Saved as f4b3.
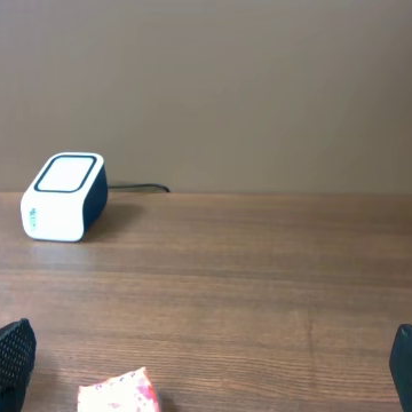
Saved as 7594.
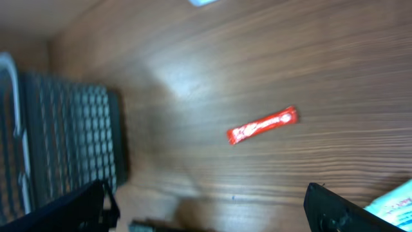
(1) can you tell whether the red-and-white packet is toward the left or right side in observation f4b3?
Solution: left
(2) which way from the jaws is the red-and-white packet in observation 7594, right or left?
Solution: right
